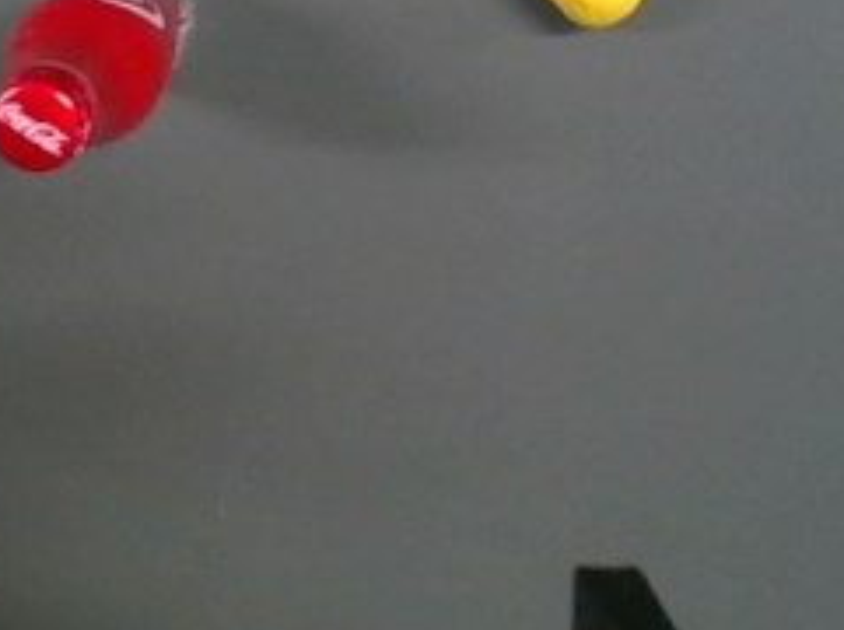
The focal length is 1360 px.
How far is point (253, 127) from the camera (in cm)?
55.0
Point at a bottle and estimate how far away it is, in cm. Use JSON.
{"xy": [99, 40], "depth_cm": 40.9}
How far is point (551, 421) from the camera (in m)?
0.578
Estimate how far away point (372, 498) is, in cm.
58.9
